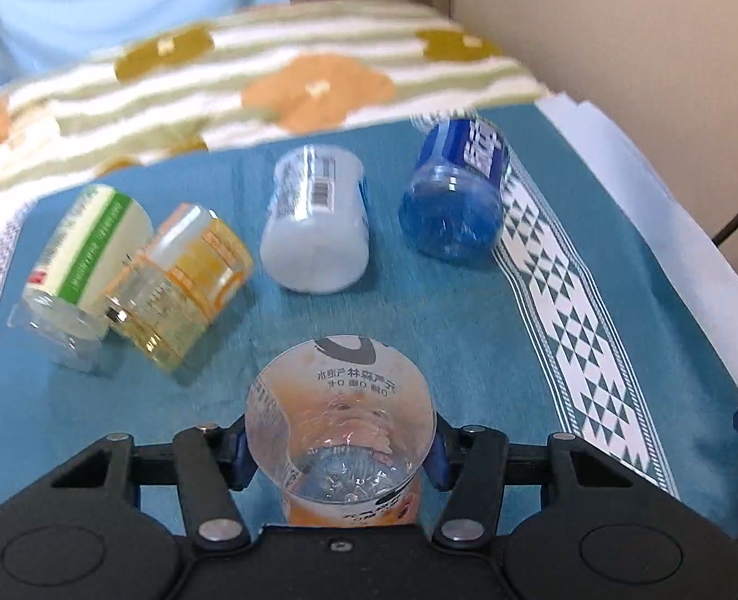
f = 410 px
Q1. Where in the image do you see any cloth, and how far from the camera (in centimetres)? Not visible? Then just say 'NOT_FOUND'.
A1. column 460, row 333, 24.1 cm

Q2. Can you tell if the point at column 127, row 208 is closer to the camera than the bed seen at column 295, row 74? (Y/N)
Not visible? Then just say 'NOT_FOUND'.
A2. Y

Q3. Where along the depth axis is the point at column 51, row 466, counting from the camera, in centimetres? Number only.
A3. 17.9

